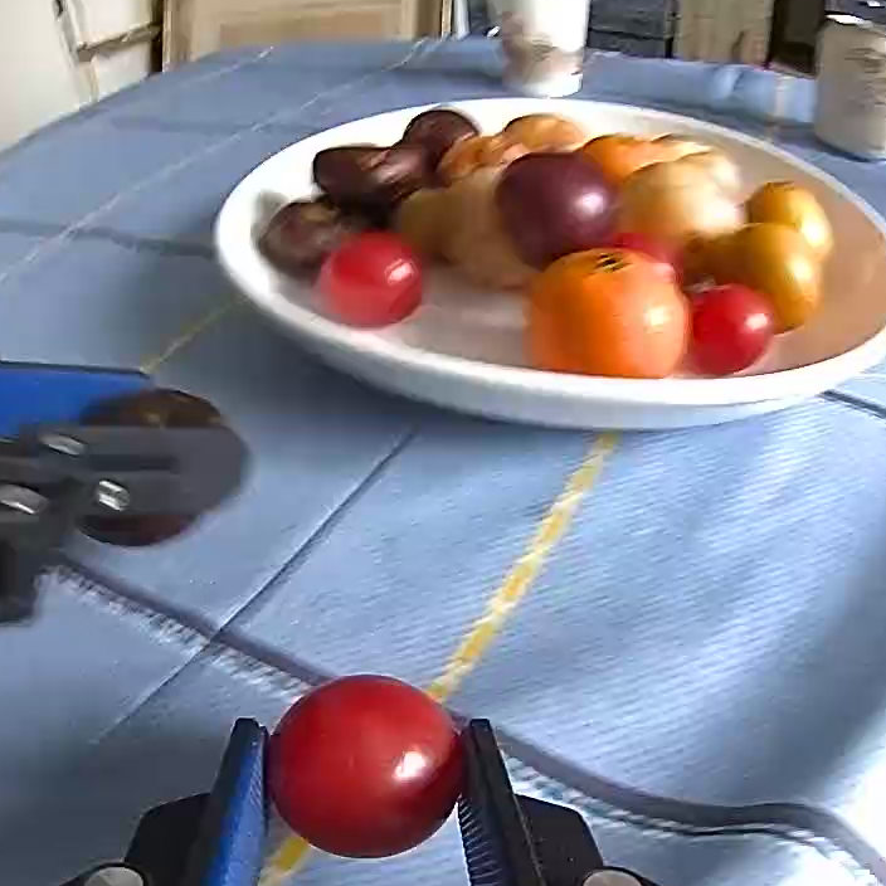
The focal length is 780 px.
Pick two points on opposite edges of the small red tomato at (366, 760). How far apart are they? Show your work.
Real span ≈ 2.9 cm
Endpoints: (366, 675), (366, 858)
Span in pixels = 858 − 675 = 183 px
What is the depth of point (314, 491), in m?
0.213
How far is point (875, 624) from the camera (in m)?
0.159
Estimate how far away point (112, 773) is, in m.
0.157
